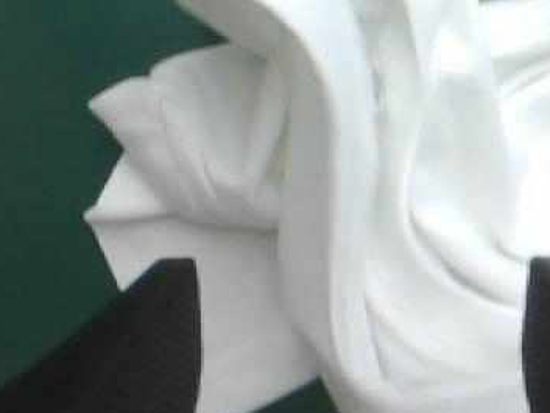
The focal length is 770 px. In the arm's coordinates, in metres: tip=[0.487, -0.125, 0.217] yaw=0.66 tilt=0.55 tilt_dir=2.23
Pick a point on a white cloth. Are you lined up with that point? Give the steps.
White cloth: at (391, 242)
Where the gripper would land: (369, 283)
Offset right in the picture ≈ 0.007 m
Offset up in the picture ≈ 0.012 m
Picture right, in the arm's axes = (cos(yaw), sin(yaw)) = (cos(0.66), sin(0.66)) = (0.790, 0.613)
Picture up, in the arm's axes = (-sin(yaw), cos(yaw)) = (-0.613, 0.790)
Move = offset right × picture right + offset up × picture up = 0.007 × (0.790, 0.613) + 0.012 × (-0.613, 0.790) = (-0.002, 0.014) m
Goal = tip + move = (0.487, -0.125) + (-0.002, 0.014) = (0.485, -0.111) m
Distance to move = √((-0.002)² + 0.014²) = 0.014 m
Lined up (within 0.02 m)? 0.014 < 0.02, so yes
